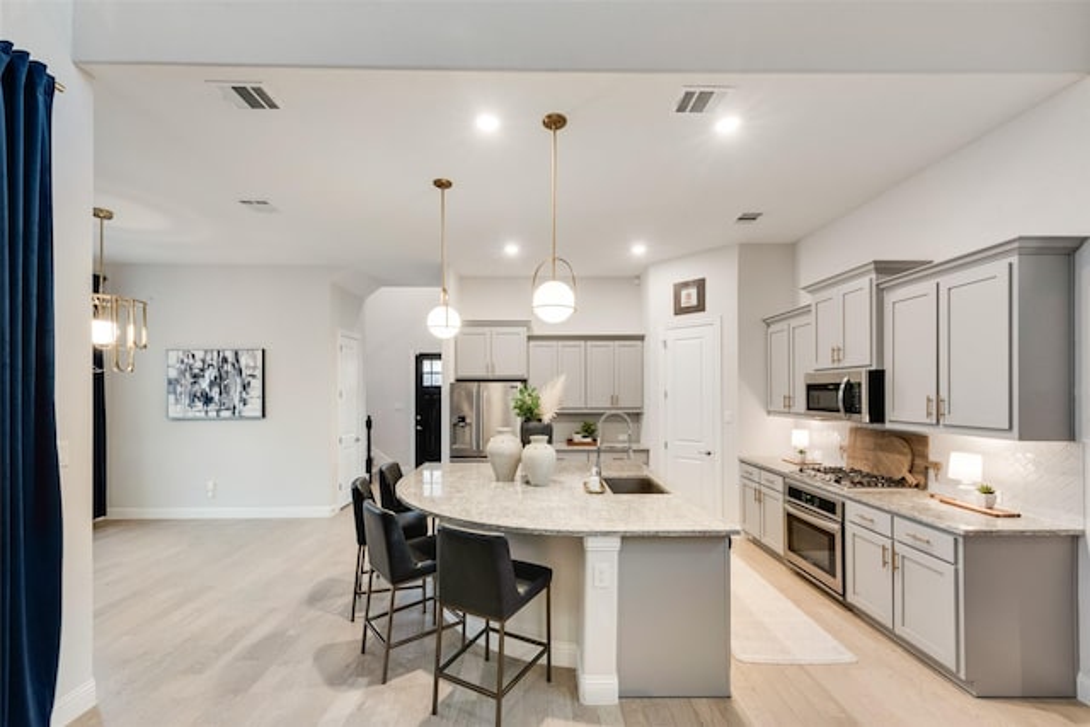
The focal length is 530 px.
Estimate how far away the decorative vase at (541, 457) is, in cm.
337.7
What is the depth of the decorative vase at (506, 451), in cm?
352.9
